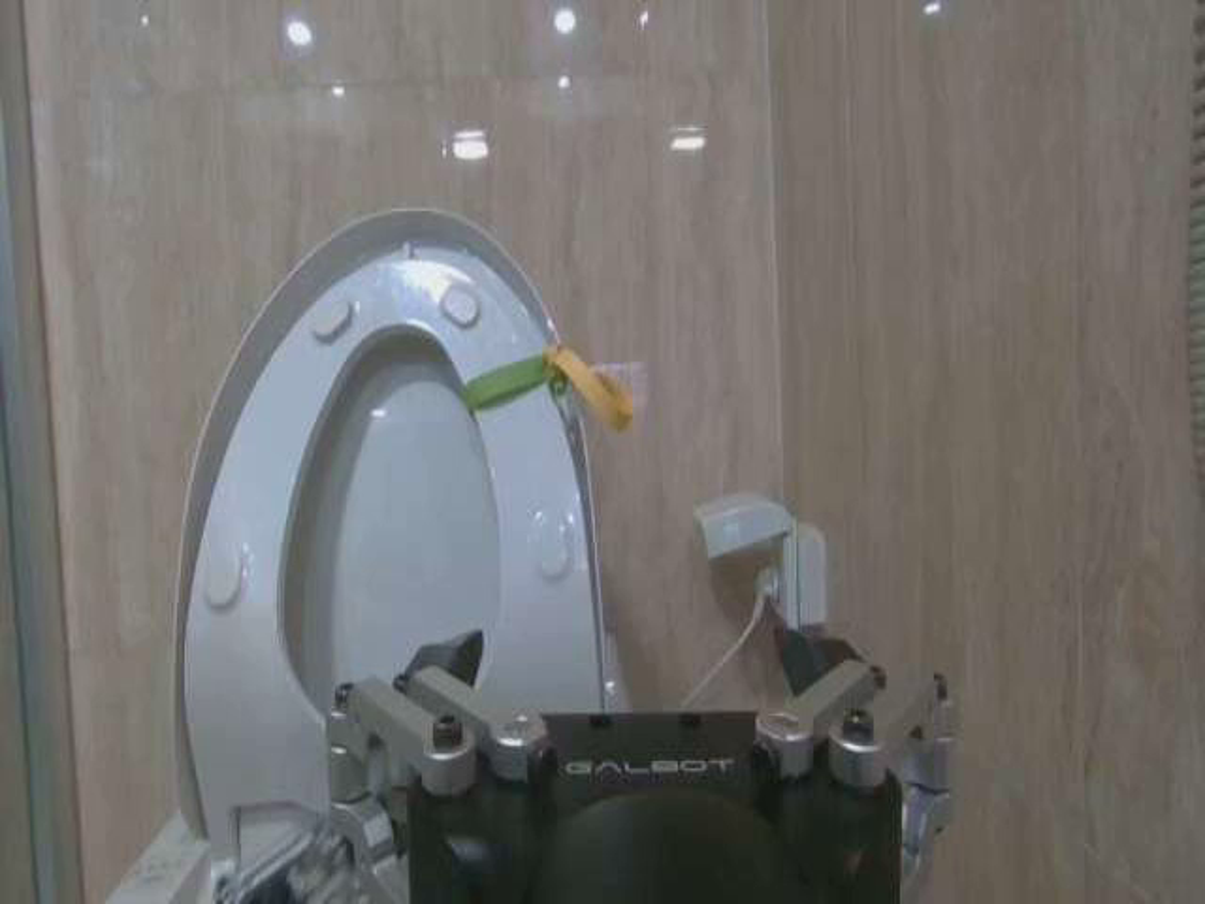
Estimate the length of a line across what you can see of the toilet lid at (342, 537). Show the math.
True size ≈ 38.0 cm
Edges: (181, 548), (590, 521)
Apparent size = √((590 − 181)² + (548 − 521)²) = 410 px
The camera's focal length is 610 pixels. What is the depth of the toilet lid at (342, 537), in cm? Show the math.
Distance from the camera = focal length × true size ÷ apparent size = 610 × 38.0 ÷ 410 = 56.5 cm
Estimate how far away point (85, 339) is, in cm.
87.2
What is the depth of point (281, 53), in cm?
86.3
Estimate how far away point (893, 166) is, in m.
0.586
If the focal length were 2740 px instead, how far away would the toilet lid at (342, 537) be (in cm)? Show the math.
Distance from the camera = focal length × true size ÷ apparent size = 2740 × 38.0 ÷ 410 = 254.0 cm
